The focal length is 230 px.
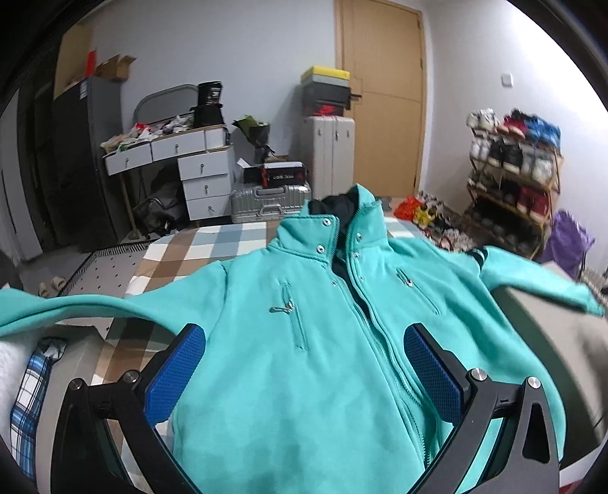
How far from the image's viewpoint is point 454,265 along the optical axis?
382 mm

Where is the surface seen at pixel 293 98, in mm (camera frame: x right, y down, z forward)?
(-78, -1273, 1518)

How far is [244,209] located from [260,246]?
2.728 feet

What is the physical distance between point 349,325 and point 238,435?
200mm

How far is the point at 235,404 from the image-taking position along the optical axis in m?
0.207

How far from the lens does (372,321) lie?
31.3 cm

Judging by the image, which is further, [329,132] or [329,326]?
[329,132]

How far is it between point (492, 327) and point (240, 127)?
170.2 cm

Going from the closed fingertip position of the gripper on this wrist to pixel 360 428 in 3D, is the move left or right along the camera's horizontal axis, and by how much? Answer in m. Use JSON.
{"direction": "right", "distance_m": 0.058}

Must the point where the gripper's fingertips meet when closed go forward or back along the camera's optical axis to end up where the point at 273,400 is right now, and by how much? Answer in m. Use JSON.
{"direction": "forward", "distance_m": 0.086}

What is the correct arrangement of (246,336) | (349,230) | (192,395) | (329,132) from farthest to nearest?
(329,132), (349,230), (246,336), (192,395)

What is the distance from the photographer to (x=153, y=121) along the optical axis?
130.1 centimetres

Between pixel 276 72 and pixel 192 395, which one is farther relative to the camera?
pixel 276 72

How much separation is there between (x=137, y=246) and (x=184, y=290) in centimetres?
144.1

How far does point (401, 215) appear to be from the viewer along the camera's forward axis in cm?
167.6

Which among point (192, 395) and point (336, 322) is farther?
point (336, 322)

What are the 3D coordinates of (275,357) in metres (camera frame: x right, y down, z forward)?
(-0.033, 0.117, 0.265)

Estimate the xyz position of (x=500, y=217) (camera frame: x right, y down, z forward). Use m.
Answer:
(1.257, -0.274, 1.068)

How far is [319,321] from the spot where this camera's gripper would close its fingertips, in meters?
0.187

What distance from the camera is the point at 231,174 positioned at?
1.391 meters

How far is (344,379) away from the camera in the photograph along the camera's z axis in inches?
9.43

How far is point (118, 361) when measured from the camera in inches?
9.05

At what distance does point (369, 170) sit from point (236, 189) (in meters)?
1.289

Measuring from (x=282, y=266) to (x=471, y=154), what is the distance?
4.799ft

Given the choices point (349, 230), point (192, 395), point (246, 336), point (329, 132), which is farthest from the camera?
point (329, 132)

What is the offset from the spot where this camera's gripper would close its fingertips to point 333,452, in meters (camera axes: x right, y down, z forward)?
(0.030, 0.150, 0.036)

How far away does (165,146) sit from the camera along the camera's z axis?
1.149 m
